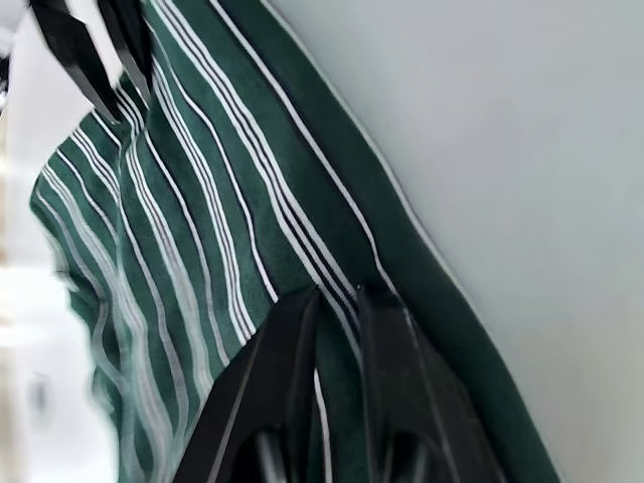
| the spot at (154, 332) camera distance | 0.152 m. |
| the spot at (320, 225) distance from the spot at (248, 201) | 0.033 m. |
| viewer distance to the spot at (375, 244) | 0.090 m. |
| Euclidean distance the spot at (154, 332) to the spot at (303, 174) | 0.114 m. |
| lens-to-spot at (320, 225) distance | 0.097 m. |
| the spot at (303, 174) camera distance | 0.099 m. |
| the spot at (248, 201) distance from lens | 0.111 m. |
